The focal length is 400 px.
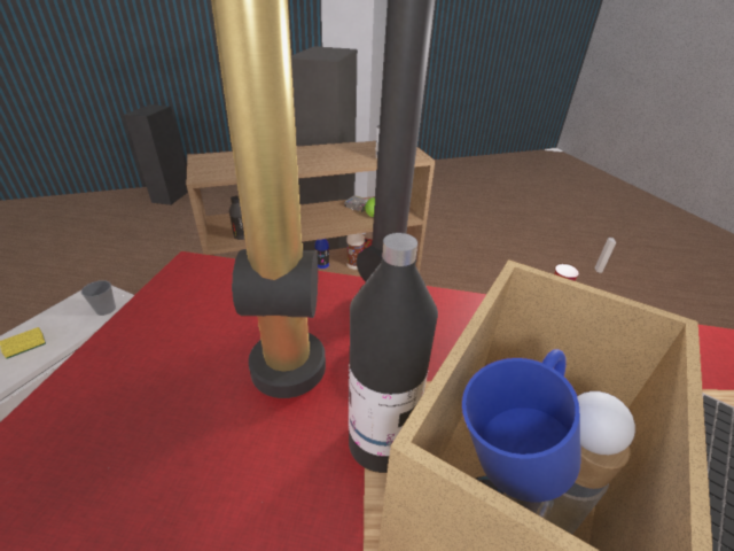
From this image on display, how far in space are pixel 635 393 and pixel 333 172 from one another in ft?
3.38

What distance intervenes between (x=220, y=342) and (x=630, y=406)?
1.969ft

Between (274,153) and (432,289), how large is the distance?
0.48 m

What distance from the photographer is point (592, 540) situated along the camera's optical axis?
439mm

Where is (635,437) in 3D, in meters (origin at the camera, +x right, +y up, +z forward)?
(0.288, -0.174, 0.430)

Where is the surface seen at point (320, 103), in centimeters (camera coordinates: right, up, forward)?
(-18.0, 66.6, 156.1)

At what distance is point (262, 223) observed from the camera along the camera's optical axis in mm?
451

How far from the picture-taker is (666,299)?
2351 millimetres

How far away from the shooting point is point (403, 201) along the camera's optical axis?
0.61m

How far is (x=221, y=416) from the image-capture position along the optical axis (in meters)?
0.56

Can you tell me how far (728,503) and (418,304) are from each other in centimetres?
46.0

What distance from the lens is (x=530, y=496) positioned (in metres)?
0.33

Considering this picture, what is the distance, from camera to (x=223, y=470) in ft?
1.65

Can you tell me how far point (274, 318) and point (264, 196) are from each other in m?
0.17

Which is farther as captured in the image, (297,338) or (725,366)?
(725,366)

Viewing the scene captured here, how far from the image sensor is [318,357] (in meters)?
0.61

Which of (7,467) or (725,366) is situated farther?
(725,366)

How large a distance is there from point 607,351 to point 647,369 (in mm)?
43

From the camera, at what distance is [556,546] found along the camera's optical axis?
249mm

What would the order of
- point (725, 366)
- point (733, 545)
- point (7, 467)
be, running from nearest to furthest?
point (733, 545) < point (7, 467) < point (725, 366)

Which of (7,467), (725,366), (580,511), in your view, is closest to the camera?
(580,511)

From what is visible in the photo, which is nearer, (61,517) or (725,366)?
(61,517)

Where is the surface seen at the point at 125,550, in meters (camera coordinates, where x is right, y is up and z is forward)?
(-0.257, -0.293, 0.428)
